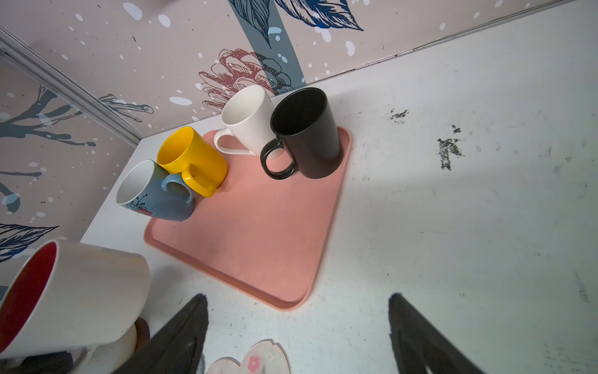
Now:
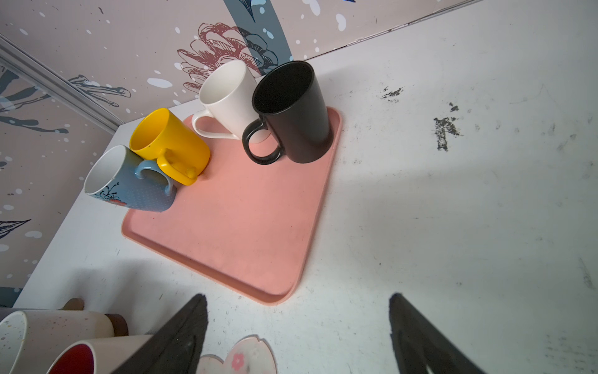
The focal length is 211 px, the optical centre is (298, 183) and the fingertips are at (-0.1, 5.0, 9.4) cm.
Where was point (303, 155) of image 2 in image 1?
[315, 171]
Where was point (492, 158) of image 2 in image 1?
[492, 177]
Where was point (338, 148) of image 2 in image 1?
[348, 165]
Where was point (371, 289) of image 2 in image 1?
[379, 298]
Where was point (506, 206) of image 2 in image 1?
[506, 222]
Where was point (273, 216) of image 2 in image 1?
[287, 227]
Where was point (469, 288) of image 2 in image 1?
[471, 299]
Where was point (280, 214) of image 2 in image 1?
[294, 226]
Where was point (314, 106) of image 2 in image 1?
[326, 128]
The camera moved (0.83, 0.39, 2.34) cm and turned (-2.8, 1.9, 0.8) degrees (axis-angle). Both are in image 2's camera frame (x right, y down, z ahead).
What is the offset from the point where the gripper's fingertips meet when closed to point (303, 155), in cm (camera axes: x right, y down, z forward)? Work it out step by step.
Match in image 1: (315, 171)
Lens distortion: small
Corrected for the turn = (315, 171) rotated by (2.8, -1.9, -0.8) degrees = (308, 160)
Parallax in x = 308 - 303 = 5 px, too small to triangulate
Depth: about 29.2 cm
Right of the camera: about 0.8 cm
Down from the camera: about -3.6 cm
From the fingertips = (right, down, depth) - fingertips = (0.8, -3.6, 29.2) - (-0.1, 5.0, 9.4) = (0.9, -8.6, 19.8) cm
Is that point where the fingertips would close? no
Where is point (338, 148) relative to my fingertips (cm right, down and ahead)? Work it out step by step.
Match in image 1: (348, 165)
Lens distortion: small
Corrected for the turn = (348, 165) rotated by (2.8, -1.9, -0.8) degrees = (341, 154)
Parallax in y = 154 - 148 = 6 px, too small to triangulate
Depth: about 30.0 cm
Right of the camera: about 5.8 cm
Down from the camera: about -4.8 cm
From the fingertips = (right, down, depth) - fingertips = (5.8, -4.8, 30.0) - (-0.1, 5.0, 9.4) = (5.9, -9.8, 20.6) cm
Is that point where the fingertips would close? no
